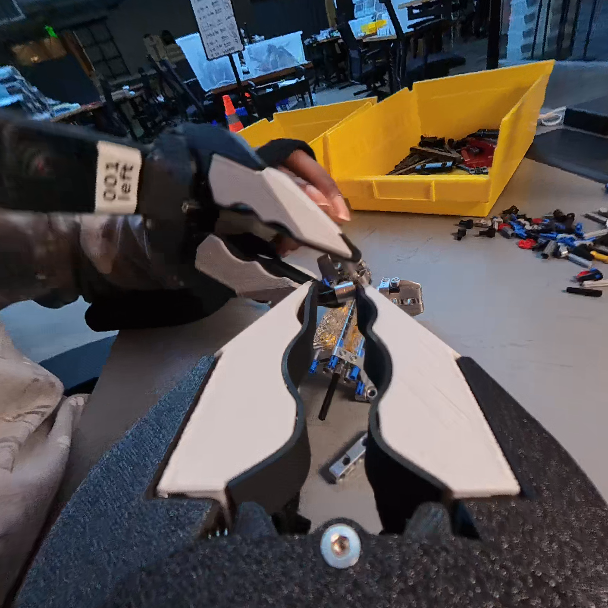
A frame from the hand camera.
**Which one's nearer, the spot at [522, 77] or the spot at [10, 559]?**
spot at [10, 559]

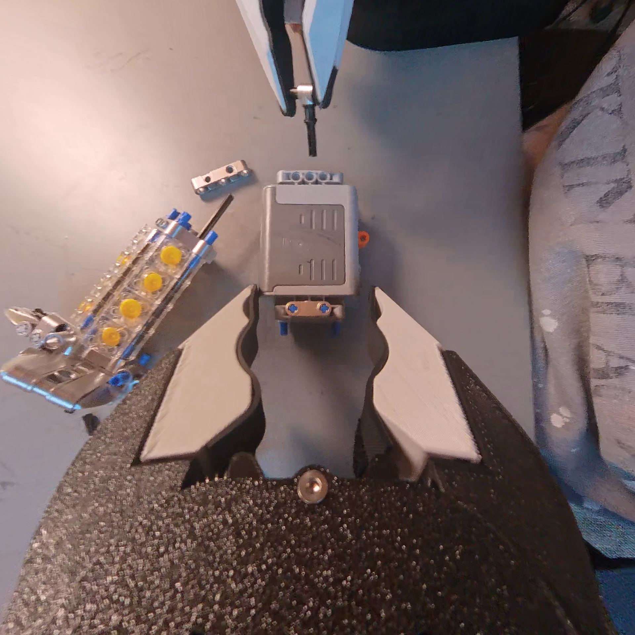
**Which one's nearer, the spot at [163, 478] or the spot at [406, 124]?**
spot at [163, 478]

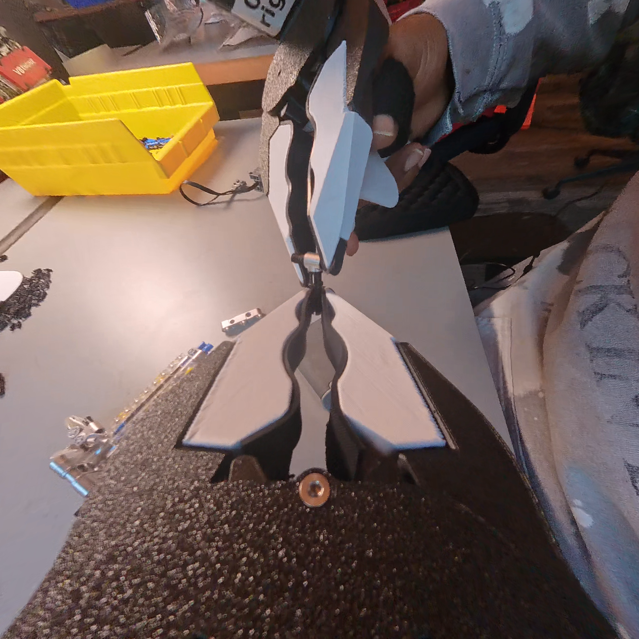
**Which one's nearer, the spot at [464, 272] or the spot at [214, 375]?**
spot at [214, 375]

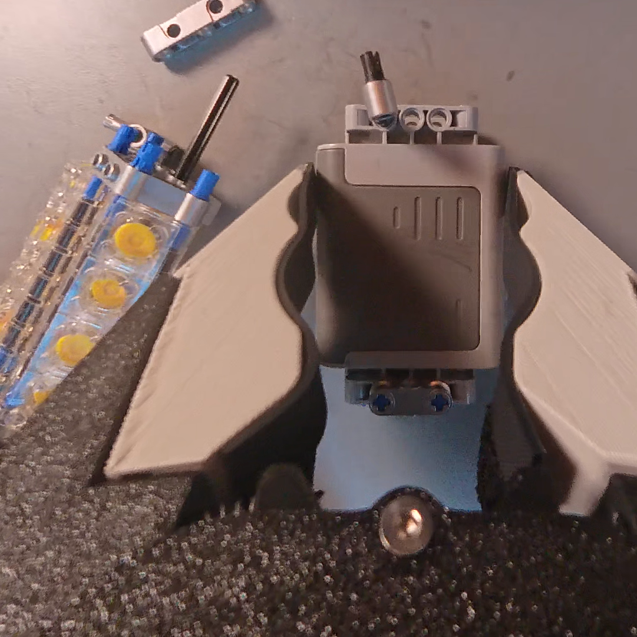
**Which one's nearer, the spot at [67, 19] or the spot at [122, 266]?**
spot at [122, 266]

